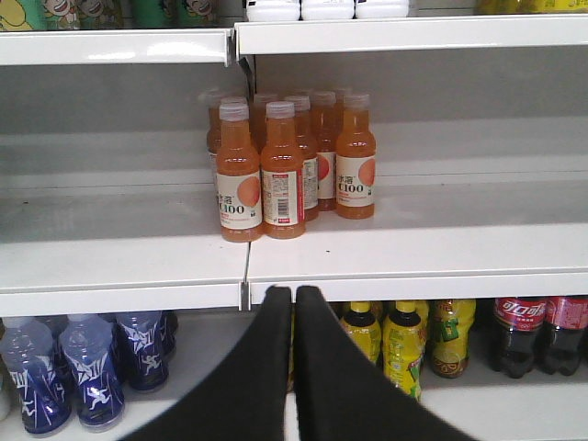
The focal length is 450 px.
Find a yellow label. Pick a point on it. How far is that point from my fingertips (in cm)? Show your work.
Where the fingertips would meet: at (291, 320), depth ≈ 12.0 cm
Yellow label: at (402, 346), depth ≈ 68.7 cm
Forward = object depth − fingertip depth = 68.7 − 12.0 = 56.7 cm
Right of the fingertips ≈ 16.8 cm
Down from the fingertips ≈ 18.0 cm
Distance = √(forward² + right² + down²) = √(56.7² + 16.8² + 18.0²) = 61.8 cm
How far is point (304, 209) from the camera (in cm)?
68.7
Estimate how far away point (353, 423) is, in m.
0.061
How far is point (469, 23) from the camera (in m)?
0.450
